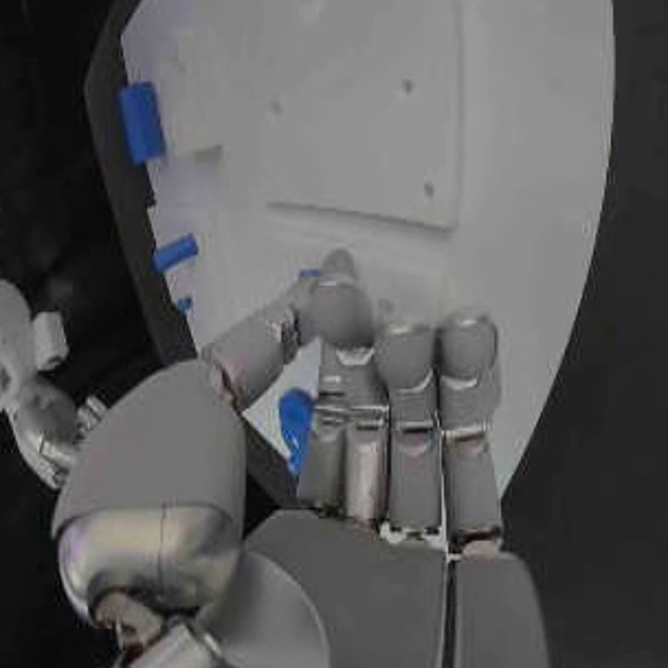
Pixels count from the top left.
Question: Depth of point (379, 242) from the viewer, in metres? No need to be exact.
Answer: 0.14 metres.

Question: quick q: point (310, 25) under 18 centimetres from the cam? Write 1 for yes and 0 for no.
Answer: 1

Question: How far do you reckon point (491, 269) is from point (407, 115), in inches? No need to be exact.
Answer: 2 inches.

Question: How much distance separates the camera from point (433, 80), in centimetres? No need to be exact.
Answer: 9 centimetres.

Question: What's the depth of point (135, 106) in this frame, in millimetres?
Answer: 197 millimetres.

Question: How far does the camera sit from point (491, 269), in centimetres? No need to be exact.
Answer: 11 centimetres.

